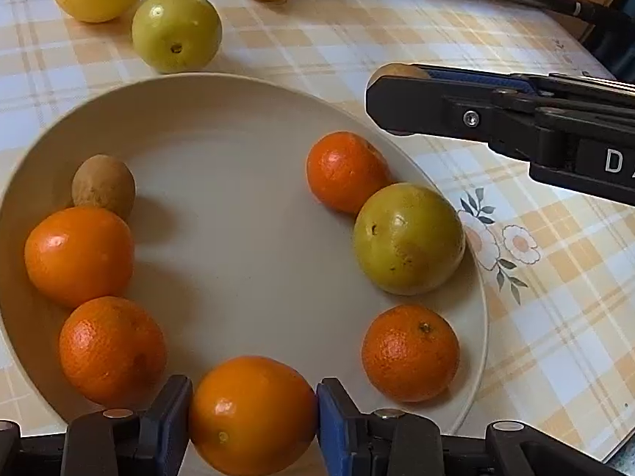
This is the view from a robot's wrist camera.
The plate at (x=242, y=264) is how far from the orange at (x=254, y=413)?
10.4 centimeters or so.
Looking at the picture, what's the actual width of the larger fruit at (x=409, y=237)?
Just about 4.5 centimeters.
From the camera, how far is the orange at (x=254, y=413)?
Somewhere near 12.8 centimeters.
